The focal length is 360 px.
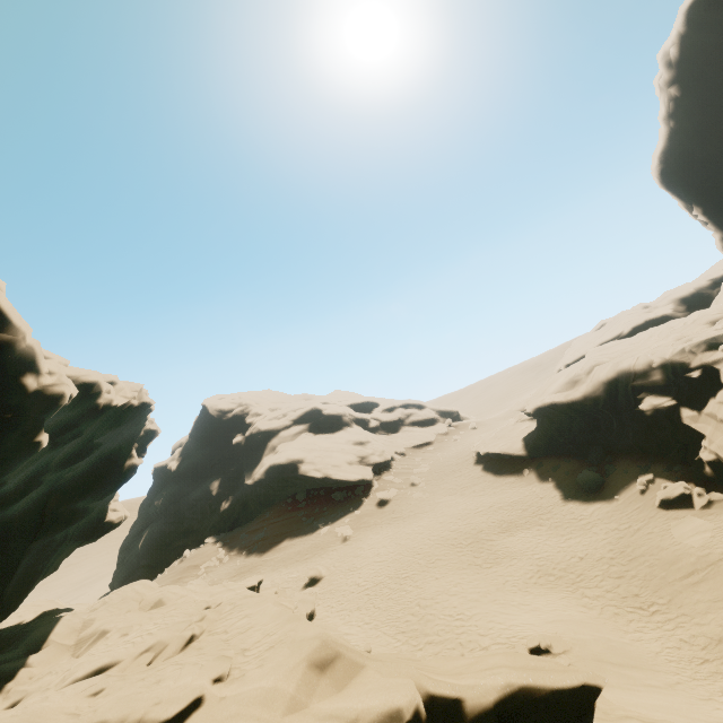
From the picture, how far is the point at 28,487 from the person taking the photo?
37.6 ft

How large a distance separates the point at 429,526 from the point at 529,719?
21781 mm

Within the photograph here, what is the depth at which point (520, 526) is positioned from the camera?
77.3 ft

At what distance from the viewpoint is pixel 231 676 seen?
26.3 ft

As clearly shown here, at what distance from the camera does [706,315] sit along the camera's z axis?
2273cm

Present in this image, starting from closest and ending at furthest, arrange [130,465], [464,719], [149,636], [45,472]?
[464,719] < [149,636] < [45,472] < [130,465]

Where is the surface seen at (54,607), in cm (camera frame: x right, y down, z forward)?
(-1437, 1151, 1694)

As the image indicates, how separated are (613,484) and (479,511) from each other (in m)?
9.09

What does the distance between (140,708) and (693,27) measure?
4096 centimetres

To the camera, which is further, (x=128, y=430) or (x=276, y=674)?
(x=128, y=430)

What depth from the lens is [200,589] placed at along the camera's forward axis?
47.4 ft

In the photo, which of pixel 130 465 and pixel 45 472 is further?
pixel 130 465

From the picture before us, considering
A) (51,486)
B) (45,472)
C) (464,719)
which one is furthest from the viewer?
(51,486)

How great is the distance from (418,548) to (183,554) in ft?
100

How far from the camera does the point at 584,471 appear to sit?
960 inches

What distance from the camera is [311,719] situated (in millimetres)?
6637

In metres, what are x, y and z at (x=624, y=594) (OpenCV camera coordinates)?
(11.26, 10.00, 15.49)

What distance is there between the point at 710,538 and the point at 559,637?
27.4ft

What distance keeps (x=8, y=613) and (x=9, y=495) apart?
8133mm

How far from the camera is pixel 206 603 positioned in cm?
1233

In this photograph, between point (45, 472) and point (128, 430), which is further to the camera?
point (128, 430)

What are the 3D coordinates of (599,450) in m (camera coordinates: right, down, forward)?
(16.67, 6.22, 25.34)

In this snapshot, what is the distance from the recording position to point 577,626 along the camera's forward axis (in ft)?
46.2
